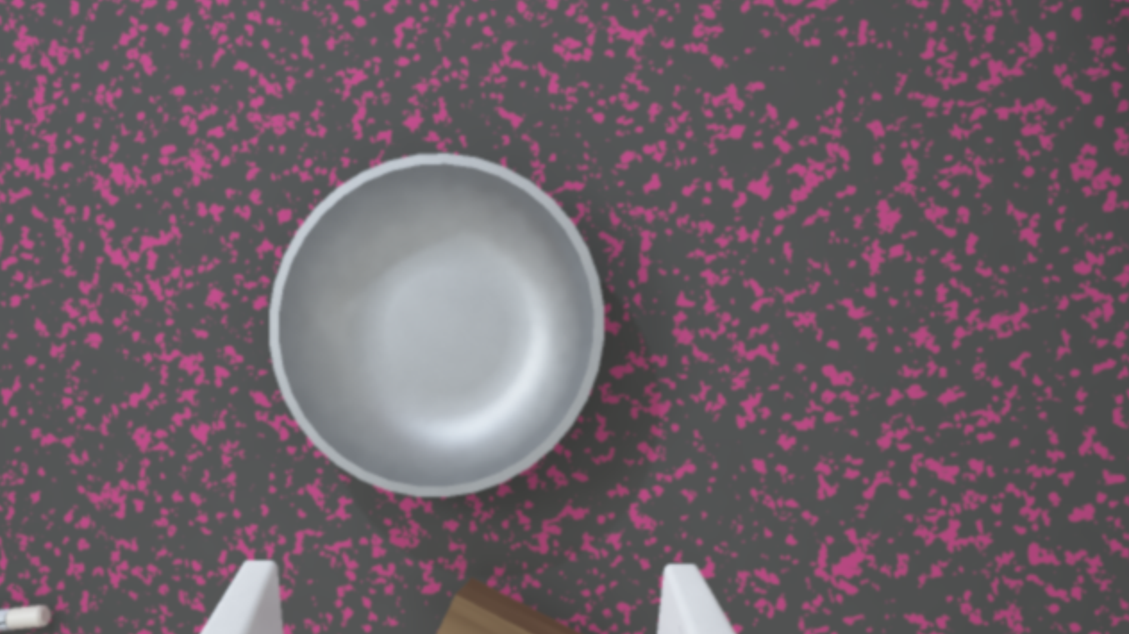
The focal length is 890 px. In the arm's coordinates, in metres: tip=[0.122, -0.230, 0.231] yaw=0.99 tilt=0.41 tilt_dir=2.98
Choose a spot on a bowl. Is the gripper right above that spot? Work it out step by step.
Bowl: at (436, 325)
Where the gripper would land: (562, 497)
Error right in the image: about -0.041 m
Error up in the image: about 0.055 m
Image right, in the arm's axes = (cos(yaw), sin(yaw)) = (cos(0.99), sin(0.99)) = (0.549, 0.836)
Image up, in the arm's axes = (-sin(yaw), cos(yaw)) = (-0.836, 0.549)
Move = error right * image right + error up * image up = -0.041 * (0.549, 0.836) + 0.055 * (-0.836, 0.549) = (-0.068, -0.004) m
Target = tip + move = (0.122, -0.230) + (-0.068, -0.004) = (0.054, -0.234) m
Distance to move = sqrt((-0.068)^2 + (-0.004)^2) = 0.068 m
Lined up (within 0.02 m)? 0.068 >= 0.02, so no
